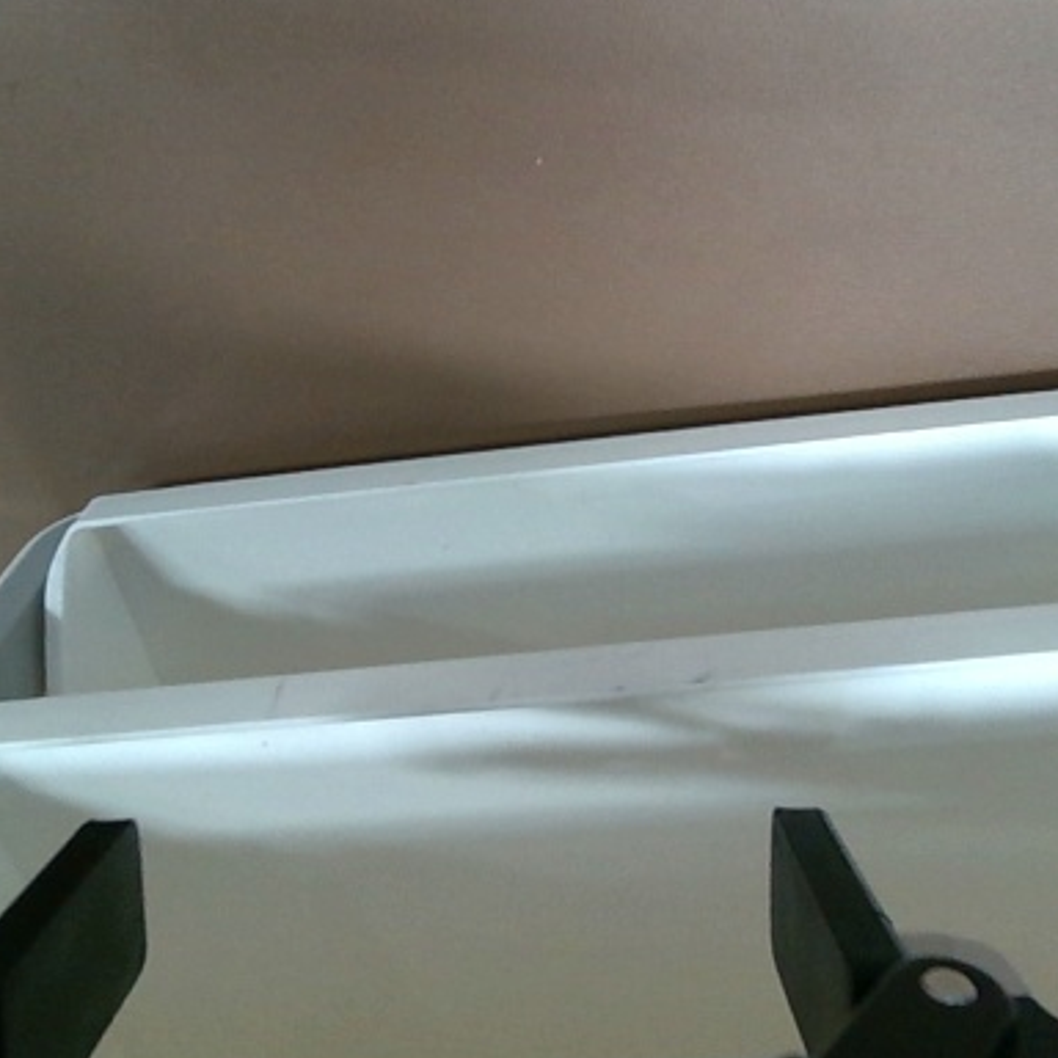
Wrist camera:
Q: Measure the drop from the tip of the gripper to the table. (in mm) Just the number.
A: 105
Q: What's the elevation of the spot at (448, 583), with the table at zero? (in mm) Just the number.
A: 20
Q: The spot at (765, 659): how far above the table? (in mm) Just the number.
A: 85
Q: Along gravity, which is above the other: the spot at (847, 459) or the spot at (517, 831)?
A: spot at (517, 831)
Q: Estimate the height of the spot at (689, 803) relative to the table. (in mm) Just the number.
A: 92
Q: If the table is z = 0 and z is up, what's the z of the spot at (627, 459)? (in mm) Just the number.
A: 18
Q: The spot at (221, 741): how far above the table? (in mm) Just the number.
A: 90
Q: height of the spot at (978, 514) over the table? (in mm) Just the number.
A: 21
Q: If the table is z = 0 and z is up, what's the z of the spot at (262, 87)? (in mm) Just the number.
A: 0
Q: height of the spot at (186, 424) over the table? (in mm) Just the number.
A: 0
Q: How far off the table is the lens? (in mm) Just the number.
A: 214
